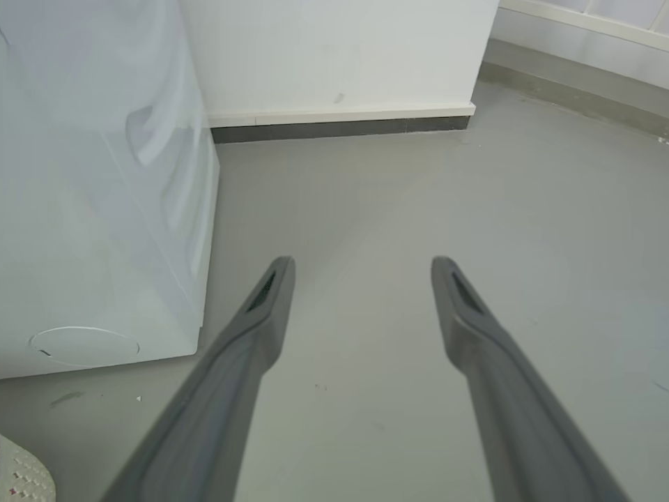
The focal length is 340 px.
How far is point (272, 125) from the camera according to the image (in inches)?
35.21

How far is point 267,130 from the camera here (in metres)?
0.902

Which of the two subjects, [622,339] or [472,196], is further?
[472,196]

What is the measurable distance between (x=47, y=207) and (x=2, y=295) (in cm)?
14.1

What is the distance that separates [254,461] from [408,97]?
84.6cm

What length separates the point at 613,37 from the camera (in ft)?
3.604

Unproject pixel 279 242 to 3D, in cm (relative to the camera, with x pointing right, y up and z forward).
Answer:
(-10.6, 1.8, 67.9)

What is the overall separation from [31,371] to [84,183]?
0.349 m

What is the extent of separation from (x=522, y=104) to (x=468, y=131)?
0.290 meters

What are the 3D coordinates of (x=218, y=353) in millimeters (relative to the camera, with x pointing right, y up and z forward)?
(-26, -23, 80)

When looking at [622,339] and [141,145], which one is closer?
[141,145]

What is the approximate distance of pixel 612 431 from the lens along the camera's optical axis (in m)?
0.439

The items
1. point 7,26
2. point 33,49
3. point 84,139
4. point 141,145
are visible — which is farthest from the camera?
point 141,145

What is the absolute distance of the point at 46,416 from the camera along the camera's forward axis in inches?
18.26

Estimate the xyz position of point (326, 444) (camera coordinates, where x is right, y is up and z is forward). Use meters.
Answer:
(-0.010, -0.248, 0.444)

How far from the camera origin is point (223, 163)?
33.75 inches

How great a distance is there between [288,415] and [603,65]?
1.551m

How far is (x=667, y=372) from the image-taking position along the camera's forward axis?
488 mm

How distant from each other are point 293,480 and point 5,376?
1.301ft

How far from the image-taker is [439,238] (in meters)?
0.683

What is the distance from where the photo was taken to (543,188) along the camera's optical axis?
0.793m

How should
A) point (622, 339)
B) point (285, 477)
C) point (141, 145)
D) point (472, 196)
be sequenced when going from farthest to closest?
point (472, 196) → point (622, 339) → point (285, 477) → point (141, 145)
